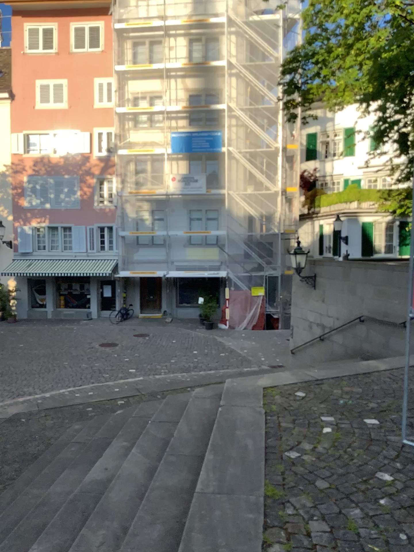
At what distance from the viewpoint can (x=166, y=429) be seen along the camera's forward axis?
376cm

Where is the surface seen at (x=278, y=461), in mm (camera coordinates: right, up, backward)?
(432, -1147, -2699)

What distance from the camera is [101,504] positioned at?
2.76 metres

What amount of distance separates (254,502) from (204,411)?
1686 millimetres

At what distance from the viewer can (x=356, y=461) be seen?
8.96 ft

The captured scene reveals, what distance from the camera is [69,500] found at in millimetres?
3121

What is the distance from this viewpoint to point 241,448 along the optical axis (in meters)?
2.83

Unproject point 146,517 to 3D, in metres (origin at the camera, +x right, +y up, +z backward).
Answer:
(-0.31, -1.30, -2.36)

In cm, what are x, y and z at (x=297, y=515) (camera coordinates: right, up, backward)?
(44, -119, -218)

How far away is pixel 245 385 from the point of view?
424cm

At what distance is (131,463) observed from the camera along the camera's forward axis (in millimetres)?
3305

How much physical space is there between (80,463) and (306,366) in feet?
8.08

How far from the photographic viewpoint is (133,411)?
4859 millimetres

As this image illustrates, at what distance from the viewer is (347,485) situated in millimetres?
2469
